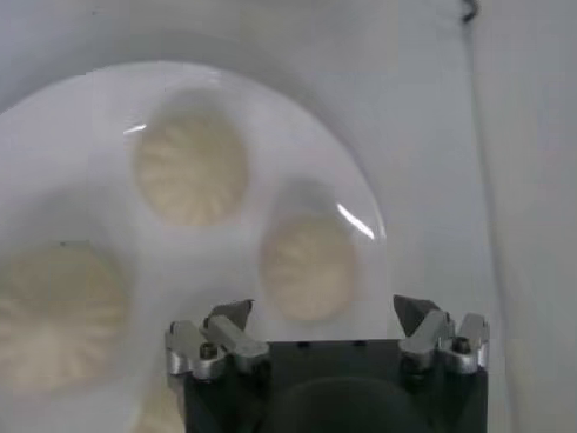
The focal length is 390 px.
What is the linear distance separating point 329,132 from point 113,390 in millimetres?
268

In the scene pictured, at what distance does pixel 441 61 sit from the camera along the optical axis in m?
0.440

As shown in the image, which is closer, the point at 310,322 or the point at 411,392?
the point at 411,392

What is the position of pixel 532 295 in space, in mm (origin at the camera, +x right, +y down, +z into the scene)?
(258, 84, 389)

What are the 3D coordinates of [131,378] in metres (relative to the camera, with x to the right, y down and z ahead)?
(-0.104, 0.108, 0.262)

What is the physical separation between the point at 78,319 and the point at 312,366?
176mm

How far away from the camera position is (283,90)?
354 millimetres

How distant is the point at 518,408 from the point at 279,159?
370mm

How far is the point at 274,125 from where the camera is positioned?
0.321m

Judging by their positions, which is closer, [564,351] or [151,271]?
[151,271]

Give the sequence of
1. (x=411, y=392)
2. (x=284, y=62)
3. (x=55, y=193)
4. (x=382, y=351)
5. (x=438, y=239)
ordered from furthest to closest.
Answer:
(x=438, y=239), (x=284, y=62), (x=55, y=193), (x=382, y=351), (x=411, y=392)

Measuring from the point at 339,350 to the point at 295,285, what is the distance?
6.35 inches

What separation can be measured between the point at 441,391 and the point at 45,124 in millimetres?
268

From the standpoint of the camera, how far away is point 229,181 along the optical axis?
12.22 inches

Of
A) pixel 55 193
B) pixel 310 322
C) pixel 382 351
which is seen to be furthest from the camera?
pixel 310 322

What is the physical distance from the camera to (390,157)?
0.392m

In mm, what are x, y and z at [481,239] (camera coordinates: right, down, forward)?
(220, 26, 427)

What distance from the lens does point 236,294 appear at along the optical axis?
0.301 metres

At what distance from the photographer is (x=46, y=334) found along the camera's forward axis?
0.244 m

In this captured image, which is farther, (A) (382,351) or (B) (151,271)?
(B) (151,271)

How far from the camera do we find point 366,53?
40.1 centimetres

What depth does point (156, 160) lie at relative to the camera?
288 millimetres

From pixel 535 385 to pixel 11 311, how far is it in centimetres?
45.7
